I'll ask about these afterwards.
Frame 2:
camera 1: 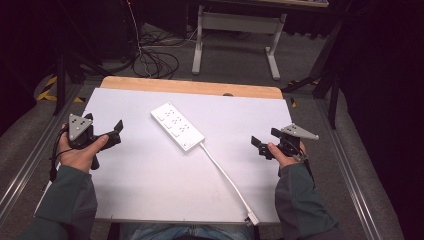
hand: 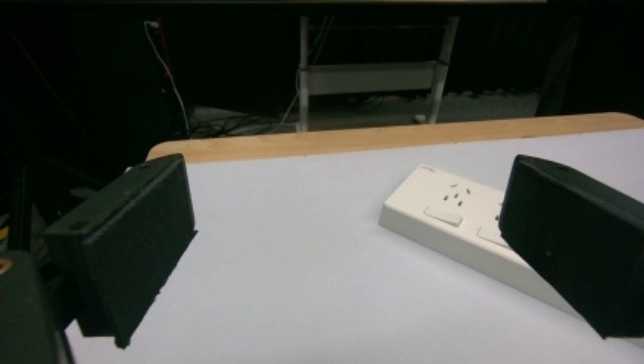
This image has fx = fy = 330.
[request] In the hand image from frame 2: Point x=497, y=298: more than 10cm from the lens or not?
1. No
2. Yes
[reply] 2
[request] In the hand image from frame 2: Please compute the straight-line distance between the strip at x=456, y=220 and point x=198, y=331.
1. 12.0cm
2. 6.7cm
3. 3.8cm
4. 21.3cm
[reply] 4
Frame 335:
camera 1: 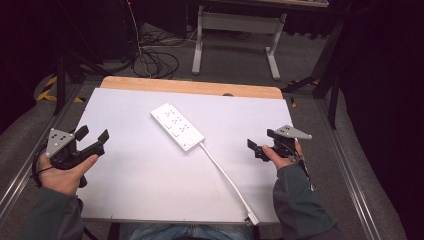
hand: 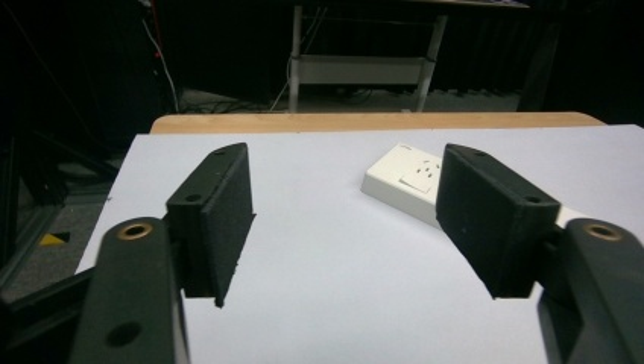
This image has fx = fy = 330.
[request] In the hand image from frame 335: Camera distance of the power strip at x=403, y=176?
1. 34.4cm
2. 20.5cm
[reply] 1
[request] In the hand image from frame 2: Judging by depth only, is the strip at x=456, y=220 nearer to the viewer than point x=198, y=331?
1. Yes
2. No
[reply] 2
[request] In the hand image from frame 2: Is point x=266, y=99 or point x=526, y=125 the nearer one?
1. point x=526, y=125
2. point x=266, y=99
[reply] 1
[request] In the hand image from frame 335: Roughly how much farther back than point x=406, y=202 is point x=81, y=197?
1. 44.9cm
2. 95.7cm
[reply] 2
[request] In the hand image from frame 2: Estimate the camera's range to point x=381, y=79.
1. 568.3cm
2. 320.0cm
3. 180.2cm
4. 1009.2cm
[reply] 3
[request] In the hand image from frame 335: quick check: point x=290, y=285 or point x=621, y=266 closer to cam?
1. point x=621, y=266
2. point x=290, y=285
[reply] 1
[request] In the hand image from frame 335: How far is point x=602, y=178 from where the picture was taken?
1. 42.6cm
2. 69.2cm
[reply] 1
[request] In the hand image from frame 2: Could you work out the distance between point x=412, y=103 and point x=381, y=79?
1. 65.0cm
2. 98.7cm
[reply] 1
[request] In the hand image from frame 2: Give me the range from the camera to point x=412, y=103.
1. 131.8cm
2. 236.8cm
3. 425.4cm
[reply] 2
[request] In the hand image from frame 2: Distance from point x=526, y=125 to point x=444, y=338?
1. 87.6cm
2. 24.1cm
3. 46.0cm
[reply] 3
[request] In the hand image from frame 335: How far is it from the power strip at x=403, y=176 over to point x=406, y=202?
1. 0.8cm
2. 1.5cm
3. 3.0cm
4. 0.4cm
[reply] 3
